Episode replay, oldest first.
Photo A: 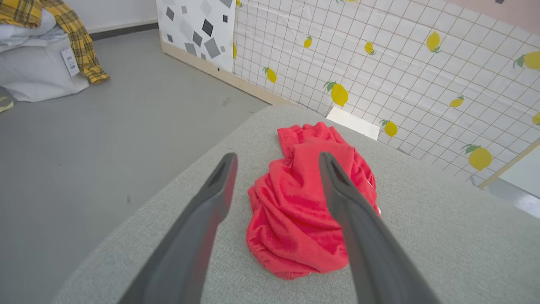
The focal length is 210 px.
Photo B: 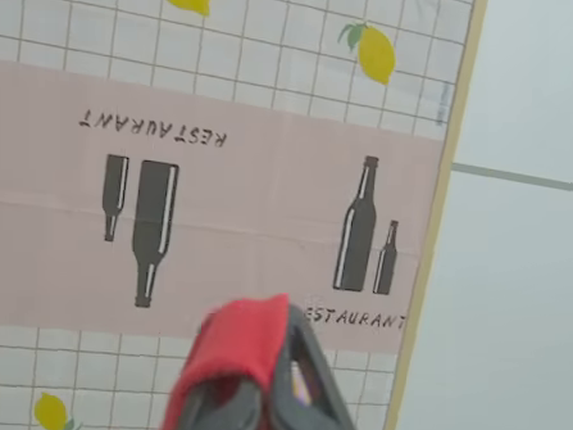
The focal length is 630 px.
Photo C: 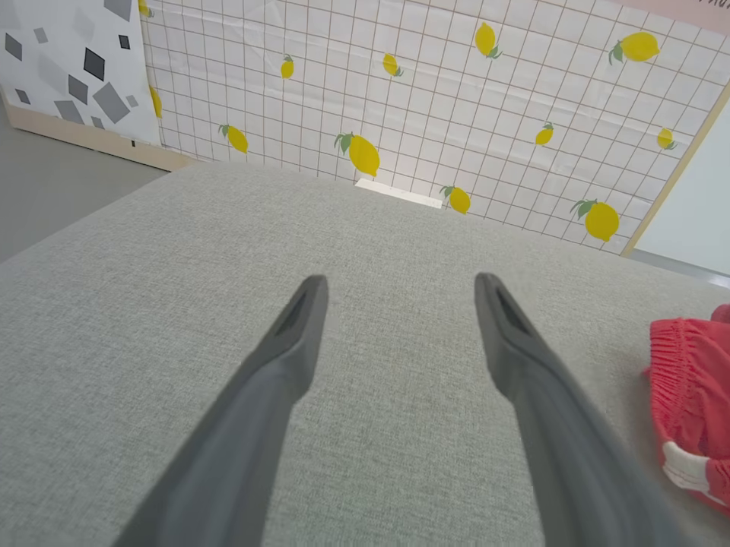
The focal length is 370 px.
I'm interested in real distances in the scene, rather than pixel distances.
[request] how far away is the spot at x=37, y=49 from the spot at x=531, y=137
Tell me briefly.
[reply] About 128.3 centimeters, straight-line.
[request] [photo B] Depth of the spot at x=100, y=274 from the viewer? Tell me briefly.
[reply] 73.4 centimeters from the camera.
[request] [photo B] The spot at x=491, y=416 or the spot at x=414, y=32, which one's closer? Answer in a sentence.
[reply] That would be the spot at x=414, y=32.
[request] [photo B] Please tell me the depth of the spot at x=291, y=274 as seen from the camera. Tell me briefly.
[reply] Depth: 81.7 centimeters.
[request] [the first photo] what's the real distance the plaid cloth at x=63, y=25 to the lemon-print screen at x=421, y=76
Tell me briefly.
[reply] approx 142.8 centimeters
